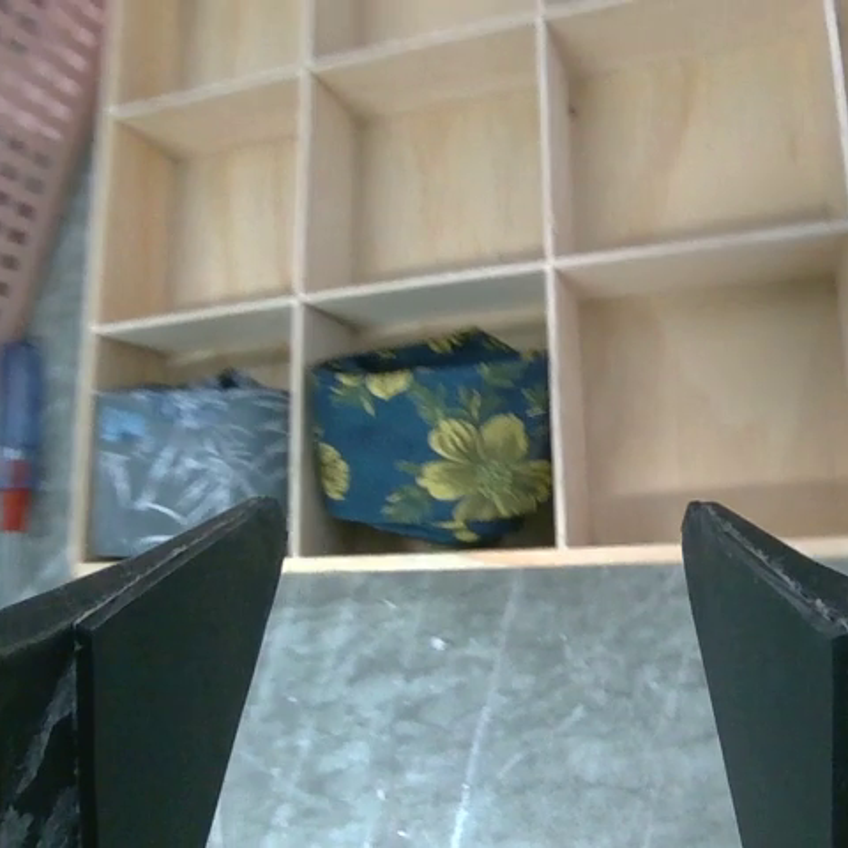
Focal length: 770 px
How far from the tips of my gripper is the basket located at (6, 113)?
Answer:
39.2 cm
How far from the tips of my gripper is the screwdriver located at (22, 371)?
Answer:
37.1 cm
